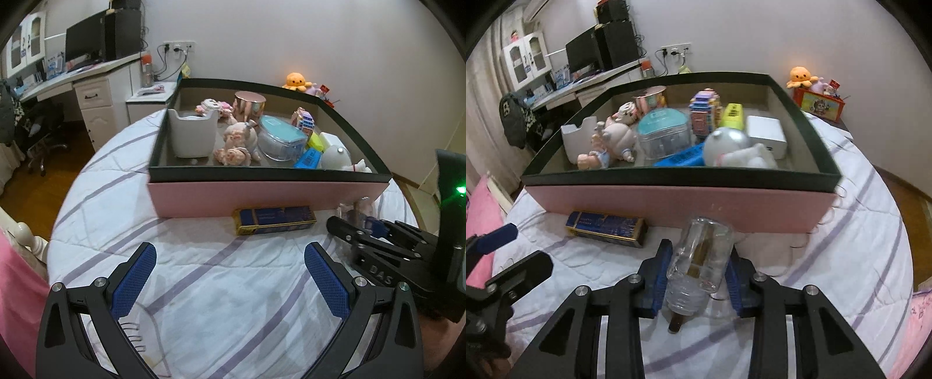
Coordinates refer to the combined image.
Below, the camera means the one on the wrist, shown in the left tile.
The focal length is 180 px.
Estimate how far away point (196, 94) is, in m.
0.28
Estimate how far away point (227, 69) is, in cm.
110.5
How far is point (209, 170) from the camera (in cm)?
12.3
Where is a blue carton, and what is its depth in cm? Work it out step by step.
Pixel: (274, 220)
Endpoints: (274, 207), (275, 232)
Size in the image = √((275 - 274)² + (232 - 207)²) = 25 px
True size ≈ 2.3 cm
Depth = focal length · true size / size in the image = 180 · 2.3 / 25 = 16.6 cm
